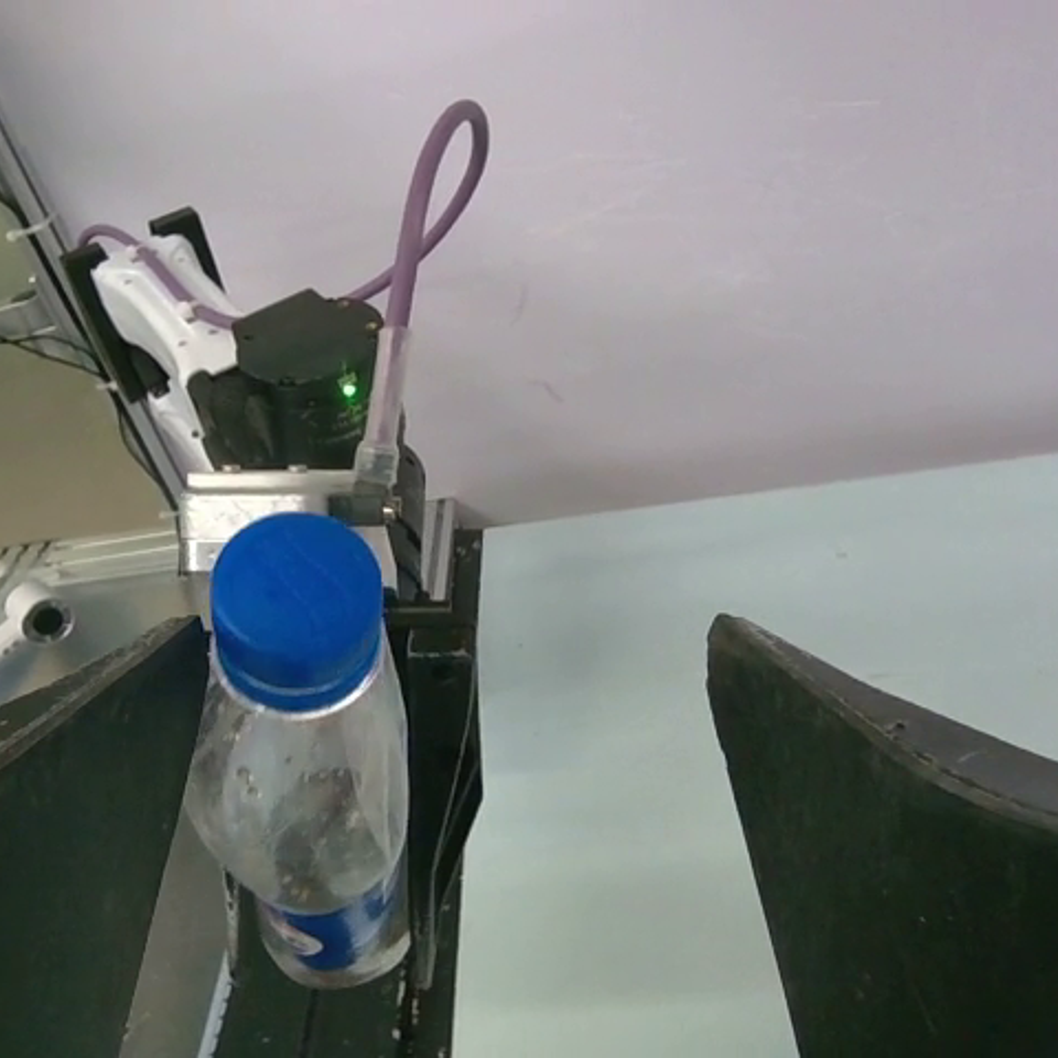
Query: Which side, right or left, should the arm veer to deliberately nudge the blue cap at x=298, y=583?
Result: Left
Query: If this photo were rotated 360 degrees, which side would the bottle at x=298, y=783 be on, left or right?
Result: Left
